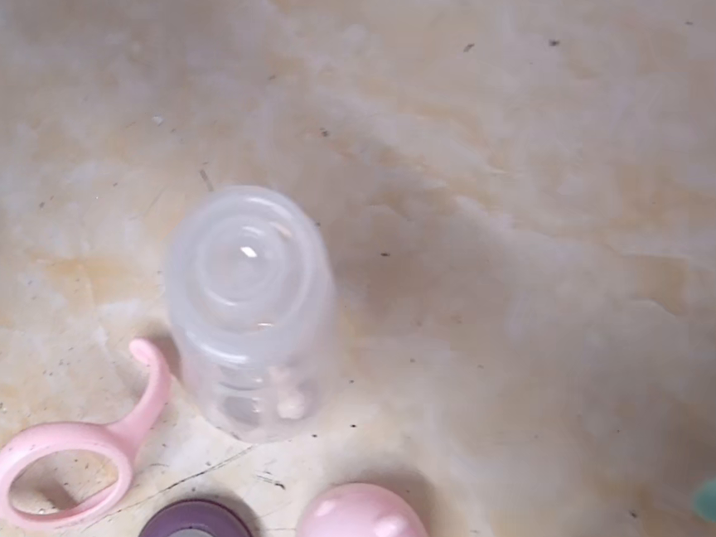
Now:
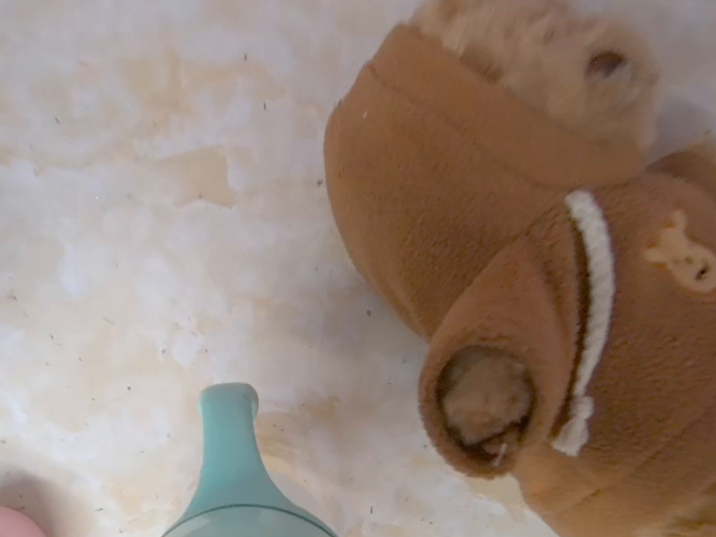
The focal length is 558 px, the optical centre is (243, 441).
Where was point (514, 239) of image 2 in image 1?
out of view
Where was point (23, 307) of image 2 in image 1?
[464, 332]
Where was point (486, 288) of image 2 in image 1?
out of view
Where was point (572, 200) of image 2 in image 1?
out of view
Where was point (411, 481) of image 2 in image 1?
out of view
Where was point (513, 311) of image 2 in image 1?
out of view
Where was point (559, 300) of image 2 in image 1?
out of view
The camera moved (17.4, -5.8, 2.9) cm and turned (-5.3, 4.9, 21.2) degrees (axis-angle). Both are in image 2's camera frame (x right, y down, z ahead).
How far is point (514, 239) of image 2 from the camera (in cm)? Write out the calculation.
In image 1: out of view, so can't triangulate
Depth by eye ~ 18.8 cm
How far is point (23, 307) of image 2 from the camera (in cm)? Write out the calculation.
In image 1: (464, 332)
Lens distortion: small, but non-square pixels can throw off triangulation
Depth by eye ~ 28.0 cm
